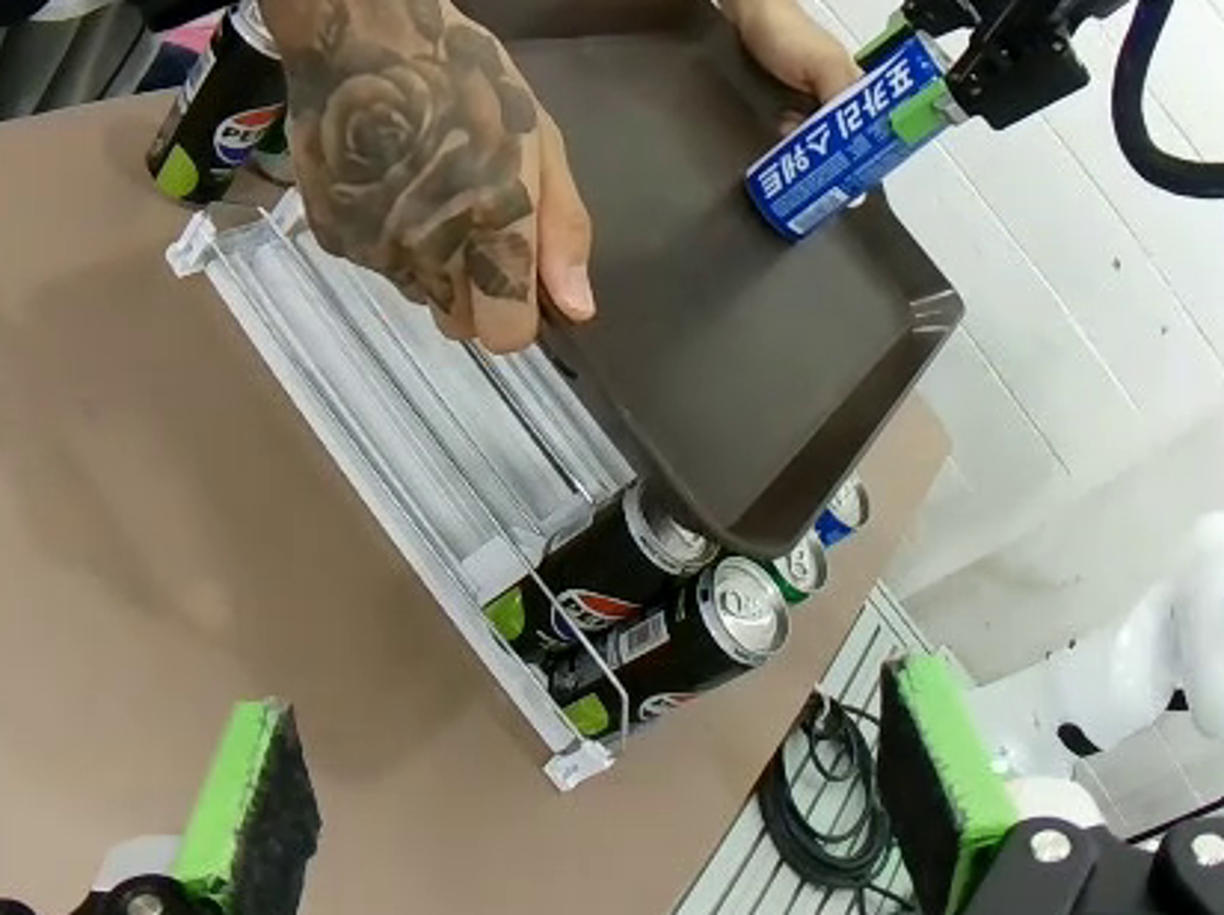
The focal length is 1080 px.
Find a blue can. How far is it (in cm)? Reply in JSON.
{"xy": [893, 111], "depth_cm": 54.9}
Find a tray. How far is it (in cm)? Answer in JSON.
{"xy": [748, 359], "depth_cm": 53.6}
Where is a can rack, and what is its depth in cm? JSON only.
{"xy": [469, 451], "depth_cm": 64.9}
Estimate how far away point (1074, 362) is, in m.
1.97
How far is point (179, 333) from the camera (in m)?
0.56
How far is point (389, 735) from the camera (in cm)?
51.6
